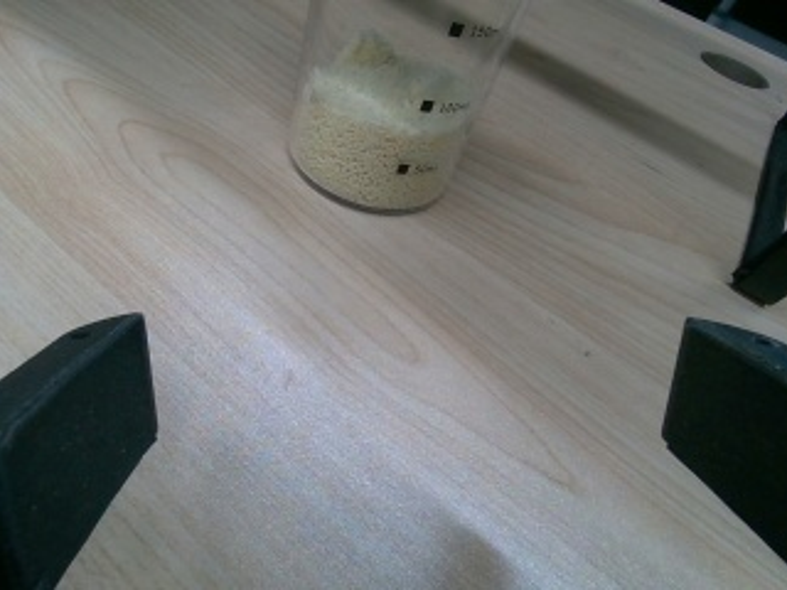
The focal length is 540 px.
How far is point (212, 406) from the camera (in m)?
0.12
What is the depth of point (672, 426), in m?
0.09
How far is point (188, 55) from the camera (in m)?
0.21
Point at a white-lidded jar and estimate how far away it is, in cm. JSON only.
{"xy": [402, 57], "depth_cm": 13.9}
